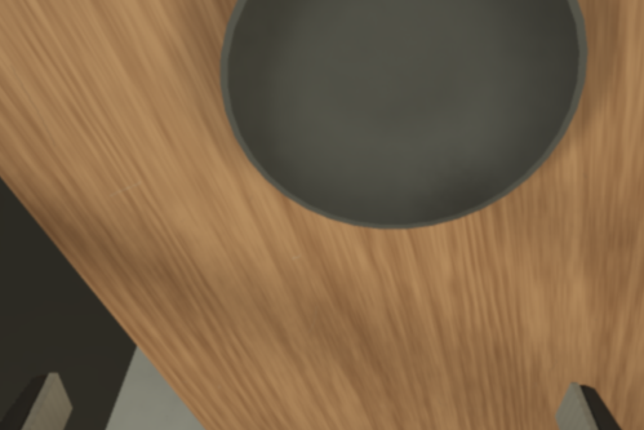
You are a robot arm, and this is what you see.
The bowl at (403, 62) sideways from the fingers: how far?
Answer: right: 36 mm
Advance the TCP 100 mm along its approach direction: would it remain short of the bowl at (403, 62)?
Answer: yep
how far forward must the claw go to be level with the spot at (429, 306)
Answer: 177 mm
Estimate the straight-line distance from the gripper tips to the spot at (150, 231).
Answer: 232 mm
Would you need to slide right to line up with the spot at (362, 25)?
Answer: yep
